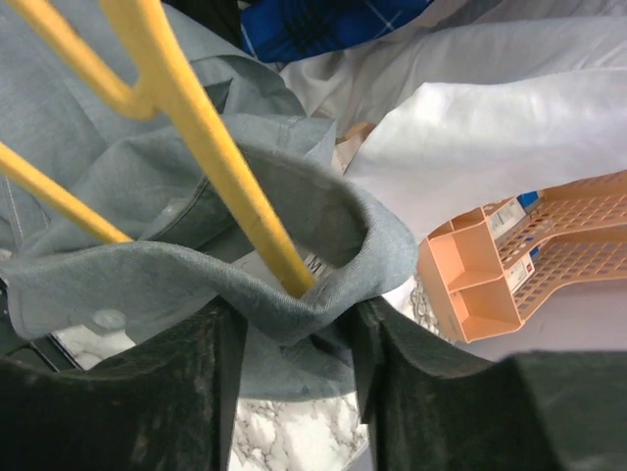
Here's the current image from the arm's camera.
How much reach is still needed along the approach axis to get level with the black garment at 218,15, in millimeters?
approx. 325 millimeters
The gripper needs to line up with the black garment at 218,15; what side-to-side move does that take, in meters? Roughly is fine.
left by 0.08 meters
